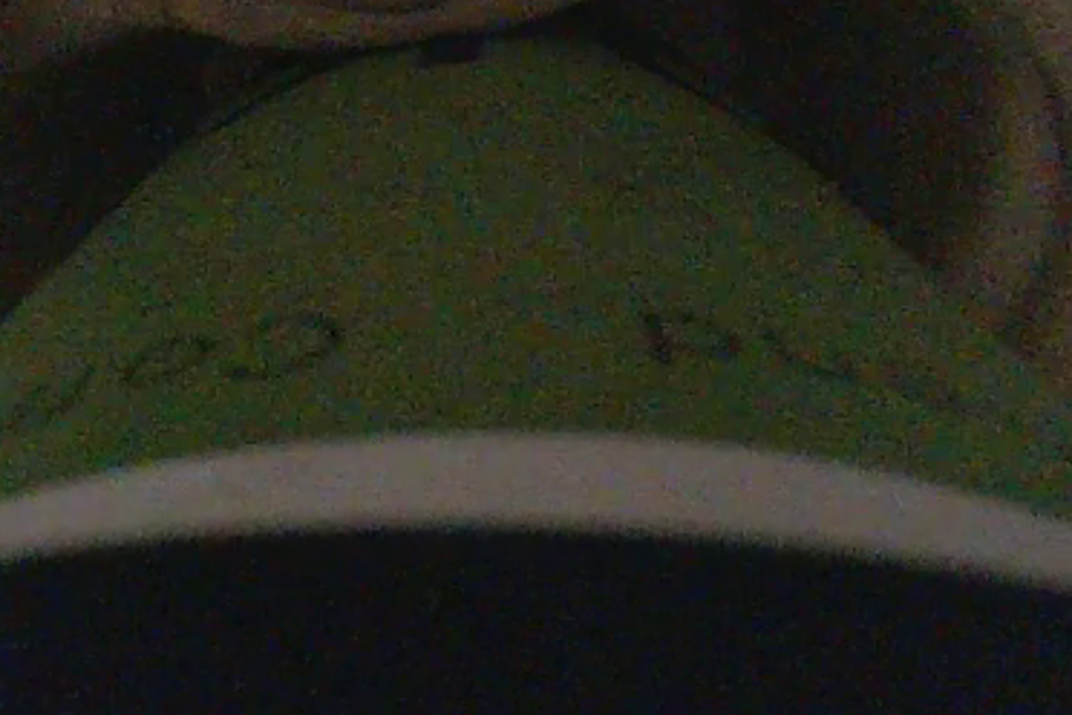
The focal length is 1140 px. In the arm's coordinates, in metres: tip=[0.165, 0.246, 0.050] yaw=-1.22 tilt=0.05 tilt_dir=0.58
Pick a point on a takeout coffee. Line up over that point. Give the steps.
Takeout coffee: pixel (482, 278)
Where the gripper would land: (465, 341)
Offset right in the image: about 0.002 m
Offset up in the image: about 0.042 m
Image right, in the arm's axes = (cos(yaw), sin(yaw)) = (cos(-1.22), sin(-1.22)) = (0.344, -0.939)
Image up, in the arm's axes = (-sin(yaw), cos(yaw)) = (0.939, 0.344)
Move = offset right * image right + offset up * image up = 0.002 * (0.344, -0.939) + 0.042 * (0.939, 0.344) = (0.040, 0.013) m
Target = tip + move = (0.165, 0.246) + (0.040, 0.013) = (0.205, 0.259) m
Length of the move = sqrt(0.040^2 + 0.013^2) = 0.042 m
Lined up already (within 0.02 m)? 0.042 >= 0.02, so no
